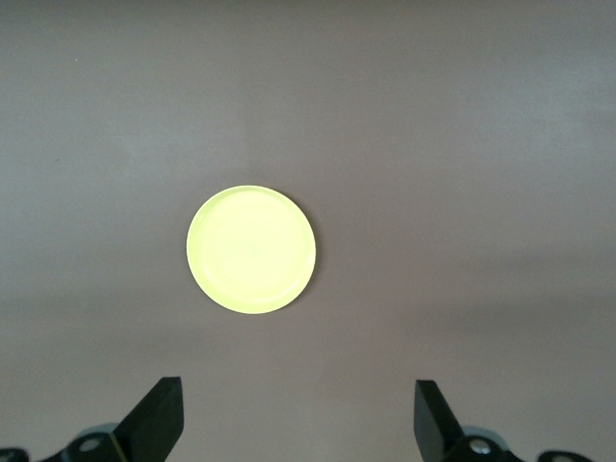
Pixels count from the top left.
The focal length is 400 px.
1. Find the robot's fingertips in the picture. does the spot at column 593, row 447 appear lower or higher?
In the picture, the spot at column 593, row 447 appears lower than the robot's fingertips.
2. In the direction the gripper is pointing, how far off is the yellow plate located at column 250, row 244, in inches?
That'd be 16.0 inches.
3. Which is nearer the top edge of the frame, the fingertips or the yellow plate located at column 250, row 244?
The yellow plate located at column 250, row 244 is nearer the top of the frame than the fingertips.
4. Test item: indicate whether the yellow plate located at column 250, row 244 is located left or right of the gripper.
Left!
